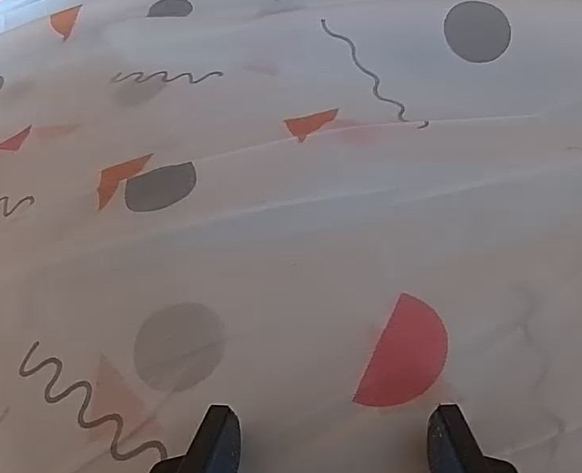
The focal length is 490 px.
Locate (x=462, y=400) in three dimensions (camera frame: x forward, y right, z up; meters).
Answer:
(0.119, 0.045, -0.043)

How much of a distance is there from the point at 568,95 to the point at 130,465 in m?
0.223

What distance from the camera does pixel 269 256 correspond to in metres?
0.160

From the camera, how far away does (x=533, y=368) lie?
4.80 inches

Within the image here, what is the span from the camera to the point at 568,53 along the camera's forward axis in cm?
18.4

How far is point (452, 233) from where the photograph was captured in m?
0.157

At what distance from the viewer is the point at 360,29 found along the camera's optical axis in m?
0.219

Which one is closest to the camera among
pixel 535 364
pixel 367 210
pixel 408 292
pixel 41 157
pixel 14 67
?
pixel 535 364

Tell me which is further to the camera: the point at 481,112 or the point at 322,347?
the point at 481,112

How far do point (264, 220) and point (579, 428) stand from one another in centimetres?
12.1

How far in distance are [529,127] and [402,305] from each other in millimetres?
107

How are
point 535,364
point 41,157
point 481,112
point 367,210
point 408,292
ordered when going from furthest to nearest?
point 41,157, point 481,112, point 367,210, point 408,292, point 535,364

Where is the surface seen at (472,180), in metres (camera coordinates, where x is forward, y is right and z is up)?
(0.172, 0.067, 0.021)

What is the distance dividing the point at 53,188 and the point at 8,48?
0.542 ft

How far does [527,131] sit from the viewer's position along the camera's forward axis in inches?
7.38

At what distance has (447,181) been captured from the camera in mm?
173

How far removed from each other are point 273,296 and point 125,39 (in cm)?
21.8

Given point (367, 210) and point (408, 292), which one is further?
point (367, 210)

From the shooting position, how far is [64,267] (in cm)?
17.0

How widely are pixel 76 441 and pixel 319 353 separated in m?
0.077

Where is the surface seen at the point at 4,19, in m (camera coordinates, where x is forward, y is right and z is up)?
(0.345, -0.251, 0.193)

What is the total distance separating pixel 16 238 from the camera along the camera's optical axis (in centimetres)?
18.5

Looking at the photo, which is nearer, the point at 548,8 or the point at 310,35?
the point at 548,8
